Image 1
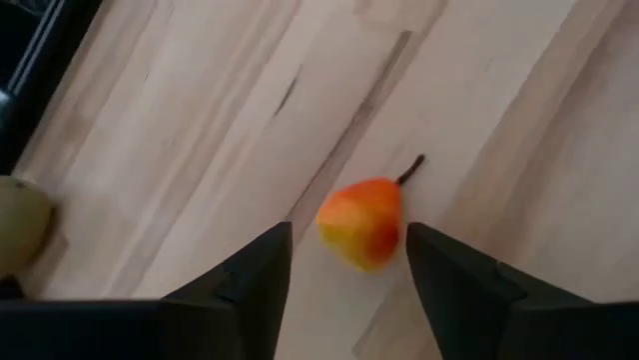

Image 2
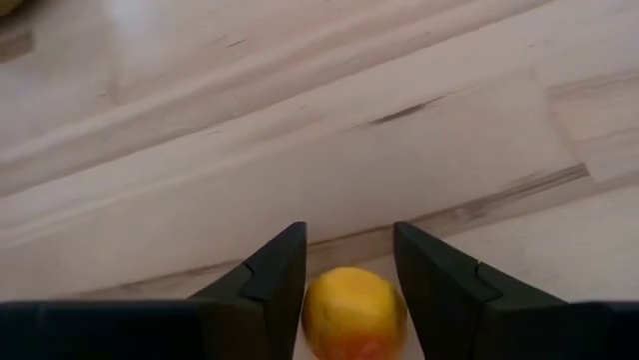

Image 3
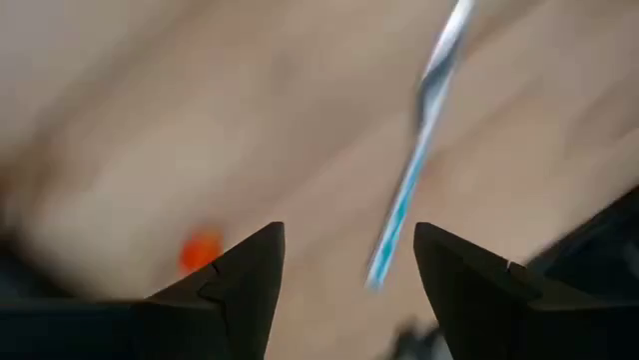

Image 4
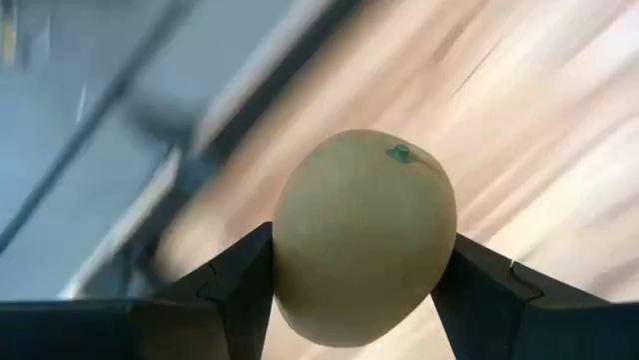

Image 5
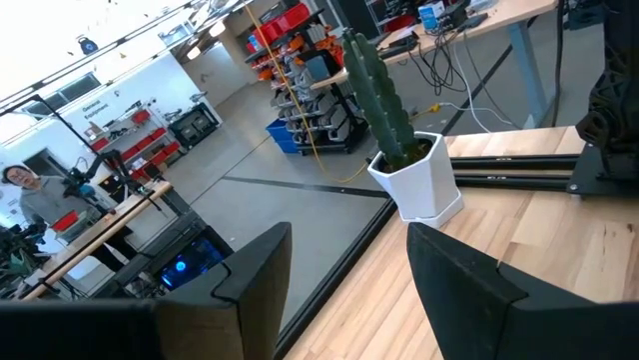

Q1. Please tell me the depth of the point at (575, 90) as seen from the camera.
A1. 2136 mm or so.

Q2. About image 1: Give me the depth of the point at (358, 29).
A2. 149 mm, roughly.

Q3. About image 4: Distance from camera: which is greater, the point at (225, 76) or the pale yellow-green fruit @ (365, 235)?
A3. The point at (225, 76) sits farther back.

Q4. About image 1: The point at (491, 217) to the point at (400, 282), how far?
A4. Estimated: 41 mm.

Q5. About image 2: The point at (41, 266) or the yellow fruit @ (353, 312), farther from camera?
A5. The point at (41, 266), I'd say.

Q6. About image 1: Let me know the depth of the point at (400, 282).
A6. Roughly 124 mm from the viewpoint.

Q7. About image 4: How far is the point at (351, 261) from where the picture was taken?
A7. Approximately 77 mm.

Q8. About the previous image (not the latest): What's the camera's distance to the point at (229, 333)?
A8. 63 mm, roughly.

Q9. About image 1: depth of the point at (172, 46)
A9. I'd estimate 201 mm.

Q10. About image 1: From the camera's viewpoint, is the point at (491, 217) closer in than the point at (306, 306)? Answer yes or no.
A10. Yes

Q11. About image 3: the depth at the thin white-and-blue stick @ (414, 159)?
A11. Its depth is about 247 mm.

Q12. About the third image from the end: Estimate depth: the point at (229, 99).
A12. 213 mm.

